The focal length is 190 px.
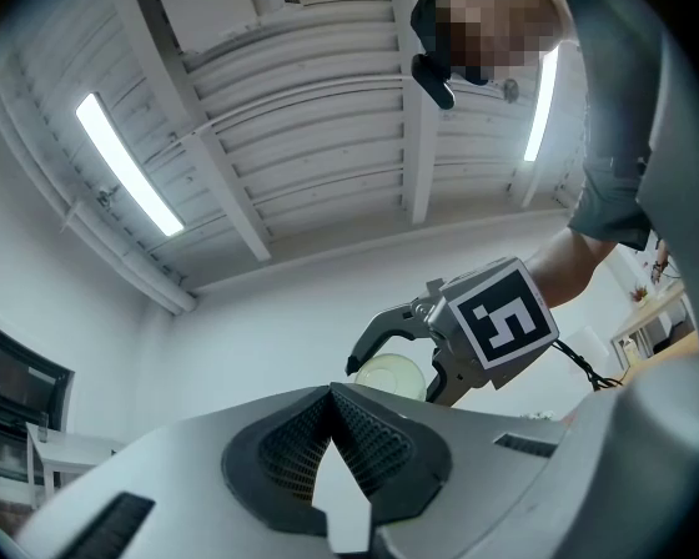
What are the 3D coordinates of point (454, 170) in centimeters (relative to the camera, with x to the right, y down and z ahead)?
(97.4, -99.8, 149.2)

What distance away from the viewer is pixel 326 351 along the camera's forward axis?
4.174 ft

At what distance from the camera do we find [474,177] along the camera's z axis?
157.5cm

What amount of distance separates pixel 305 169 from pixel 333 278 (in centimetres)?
91.7

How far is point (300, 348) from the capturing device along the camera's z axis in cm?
130.6

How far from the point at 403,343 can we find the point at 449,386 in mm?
1138

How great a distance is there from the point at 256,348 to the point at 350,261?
109.3 centimetres

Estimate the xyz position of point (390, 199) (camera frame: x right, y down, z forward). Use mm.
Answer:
(377, -737, 1649)

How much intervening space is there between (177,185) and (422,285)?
214.1 cm

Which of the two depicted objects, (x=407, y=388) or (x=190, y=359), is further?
(x=190, y=359)

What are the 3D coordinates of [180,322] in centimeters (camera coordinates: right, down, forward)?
(-186.1, 46.7, 158.1)

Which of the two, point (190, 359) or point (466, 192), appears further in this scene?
point (466, 192)

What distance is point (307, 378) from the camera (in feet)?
3.833

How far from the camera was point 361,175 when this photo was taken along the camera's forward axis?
1.428m

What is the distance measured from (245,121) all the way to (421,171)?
126.1 centimetres

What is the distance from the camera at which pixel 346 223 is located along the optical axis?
1747 millimetres

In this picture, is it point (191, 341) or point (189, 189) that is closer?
point (189, 189)

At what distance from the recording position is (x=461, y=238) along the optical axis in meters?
1.628

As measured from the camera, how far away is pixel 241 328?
4.781 feet

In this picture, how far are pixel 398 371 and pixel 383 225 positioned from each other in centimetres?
161.1

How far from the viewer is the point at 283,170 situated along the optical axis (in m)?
1.265

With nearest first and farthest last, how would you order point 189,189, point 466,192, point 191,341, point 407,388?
point 407,388 → point 189,189 → point 191,341 → point 466,192

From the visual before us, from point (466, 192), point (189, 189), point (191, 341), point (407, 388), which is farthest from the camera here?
point (466, 192)
